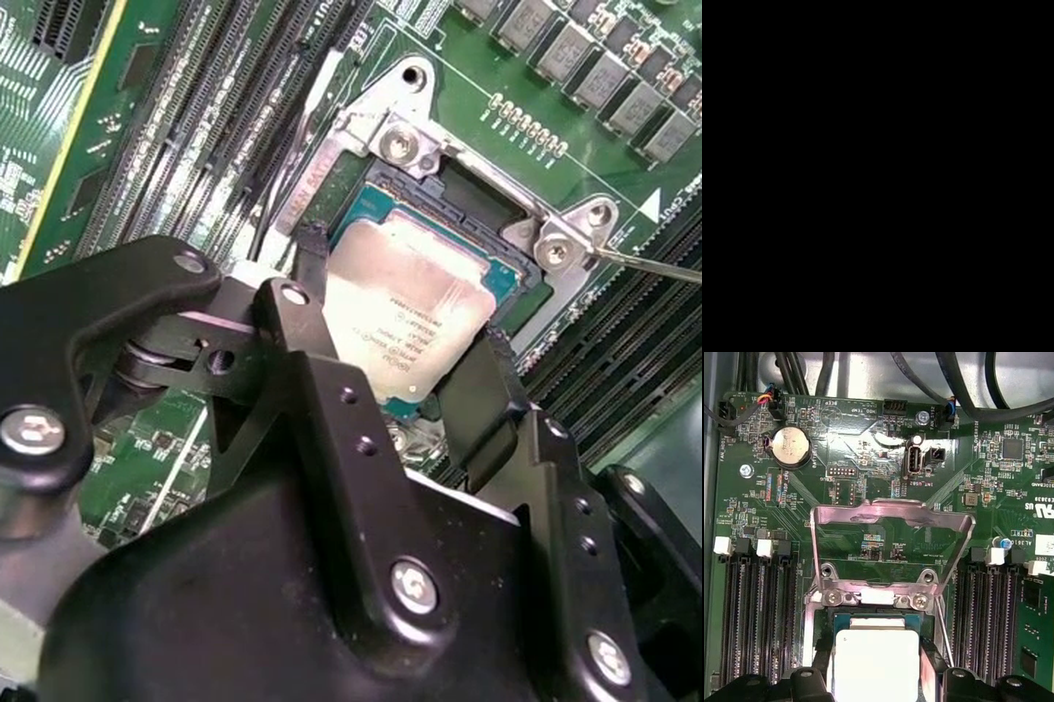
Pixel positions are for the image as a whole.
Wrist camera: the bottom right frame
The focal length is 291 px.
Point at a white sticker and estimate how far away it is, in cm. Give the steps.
Pixel: (1045, 544)
Edges: (1046, 535), (1046, 555)
Span in pixels = 555 − 535 = 20 px
Actual span ≈ 1.1 cm
Distance from the camera = focal length × actual span ÷ span in pixels = 291 × 1.1 ÷ 20 = 16.0 cm
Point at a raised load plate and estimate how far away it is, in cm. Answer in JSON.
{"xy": [891, 511], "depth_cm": 15.9}
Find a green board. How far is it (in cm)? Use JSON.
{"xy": [847, 440], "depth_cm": 15.9}
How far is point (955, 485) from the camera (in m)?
0.160
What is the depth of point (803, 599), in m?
0.156
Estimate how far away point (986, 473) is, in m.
0.161
